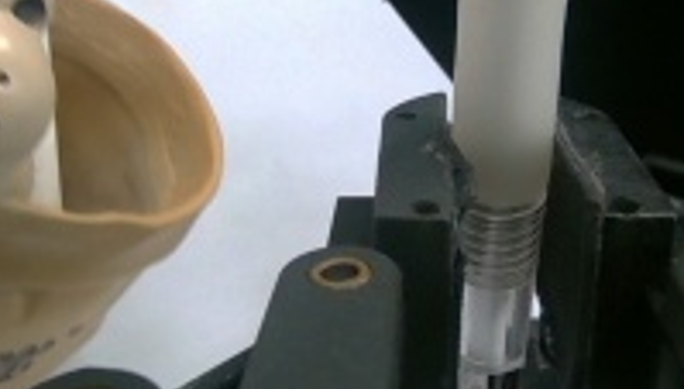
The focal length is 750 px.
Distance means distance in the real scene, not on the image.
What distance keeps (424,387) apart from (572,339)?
18 millimetres

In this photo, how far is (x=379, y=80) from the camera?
44.3 centimetres

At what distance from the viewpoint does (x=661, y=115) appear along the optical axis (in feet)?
3.469

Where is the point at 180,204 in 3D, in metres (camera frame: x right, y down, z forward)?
(-0.031, 0.002, 0.150)

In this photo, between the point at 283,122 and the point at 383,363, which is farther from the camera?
the point at 283,122

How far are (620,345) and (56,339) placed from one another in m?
0.118

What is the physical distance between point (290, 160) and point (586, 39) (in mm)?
881

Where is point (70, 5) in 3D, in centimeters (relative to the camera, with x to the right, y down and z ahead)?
(-5.9, -4.2, 16.7)

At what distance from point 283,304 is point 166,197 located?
4.13 inches

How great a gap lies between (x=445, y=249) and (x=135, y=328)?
162mm

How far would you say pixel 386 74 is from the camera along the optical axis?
1.503 feet

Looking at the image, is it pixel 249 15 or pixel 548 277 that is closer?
pixel 548 277

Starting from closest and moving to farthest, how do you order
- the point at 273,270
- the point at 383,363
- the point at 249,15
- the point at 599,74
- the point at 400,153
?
the point at 383,363, the point at 400,153, the point at 273,270, the point at 249,15, the point at 599,74

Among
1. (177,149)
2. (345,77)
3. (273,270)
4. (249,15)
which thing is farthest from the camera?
(345,77)

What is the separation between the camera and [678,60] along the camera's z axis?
1031 millimetres

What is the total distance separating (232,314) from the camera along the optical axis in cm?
25.0

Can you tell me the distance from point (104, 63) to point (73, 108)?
0.015 meters

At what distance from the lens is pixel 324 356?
0.062 meters

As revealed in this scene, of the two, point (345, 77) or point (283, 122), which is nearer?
point (283, 122)

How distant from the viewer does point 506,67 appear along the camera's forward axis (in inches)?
3.40

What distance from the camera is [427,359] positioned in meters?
0.083

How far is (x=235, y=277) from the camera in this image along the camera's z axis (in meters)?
0.262

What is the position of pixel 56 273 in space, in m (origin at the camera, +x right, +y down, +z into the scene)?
(-0.049, 0.014, 0.136)
